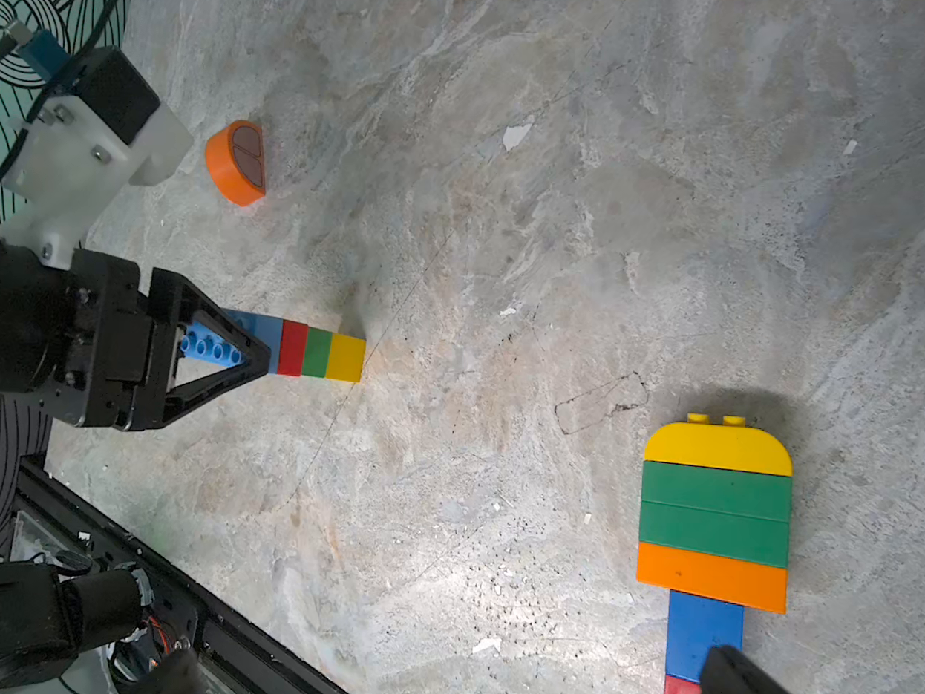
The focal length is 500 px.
- What's the orange dome brick's width?
- 4.9 cm.
- what depth is the upright tower at
- 35.2 cm.
